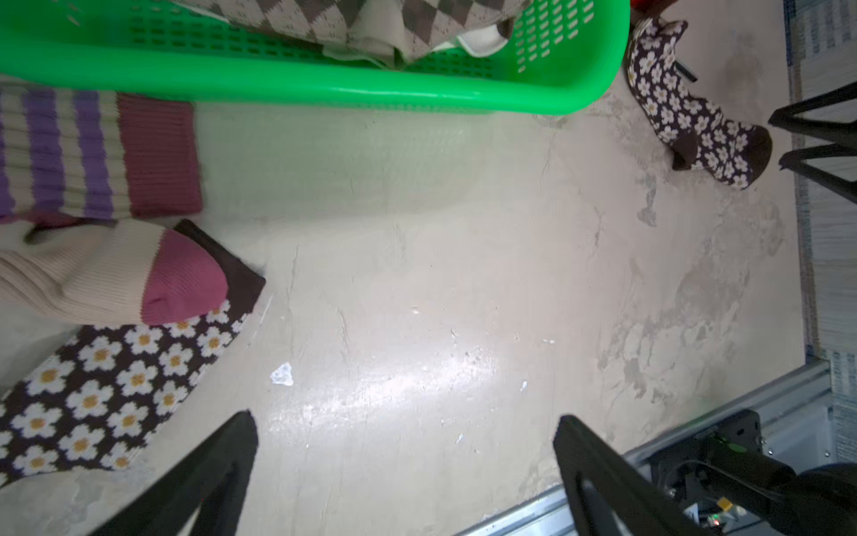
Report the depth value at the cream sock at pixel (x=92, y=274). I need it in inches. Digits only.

7

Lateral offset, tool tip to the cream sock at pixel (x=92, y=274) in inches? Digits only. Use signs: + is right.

-7

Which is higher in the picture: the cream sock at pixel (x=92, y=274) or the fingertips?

the cream sock at pixel (x=92, y=274)

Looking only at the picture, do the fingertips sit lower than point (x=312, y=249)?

yes

